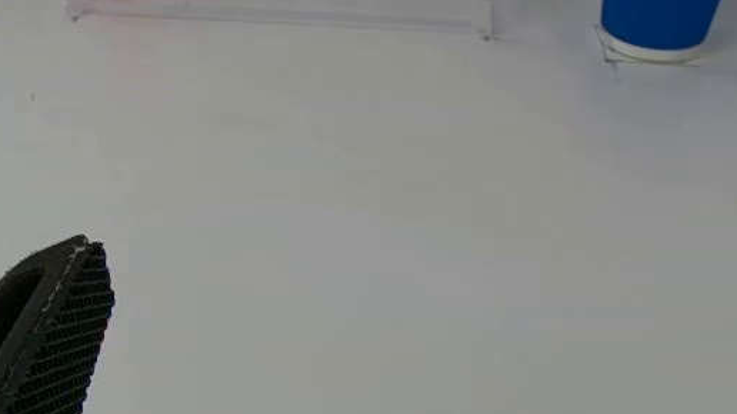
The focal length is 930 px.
Input: Is the spot at pixel (703, 120) less than 9 inches out from the lens? True or false?
Output: false
Input: i need the depth for the spot at pixel (206, 107)
Round it. Tell me briefly.
Output: Somewhere near 18 inches.
Input: What's the depth of the spot at pixel (280, 354) in this frame? Round it. Tell me briefly.
Output: 12 inches, roughly.
Input: Taking depth into account, what's the distance between the spot at pixel (574, 400) and the spot at pixel (280, 354)? Round it. Tell me briefly.
Output: ~4 inches
Input: Need depth of the spot at pixel (30, 4) from the camera. Round it. Tell me briefly.
Output: Maybe 21 inches.
Input: Which of these two is further from the camera: the spot at pixel (3, 27), the spot at pixel (574, 400)? Tell me briefly.
Output: The spot at pixel (3, 27) is the farther one.
Input: What's the z-distance of the spot at pixel (600, 360) from the camera? Round it. Tell me briefly.
Output: That's 12 inches.
